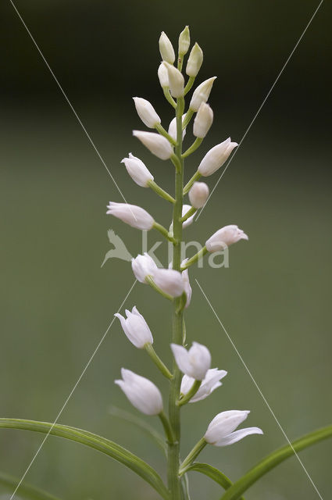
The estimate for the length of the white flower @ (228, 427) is 16 mm.
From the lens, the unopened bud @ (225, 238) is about 242 mm away.
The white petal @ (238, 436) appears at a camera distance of 249 mm.
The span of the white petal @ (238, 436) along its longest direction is 14 mm.
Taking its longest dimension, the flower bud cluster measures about 114 mm.
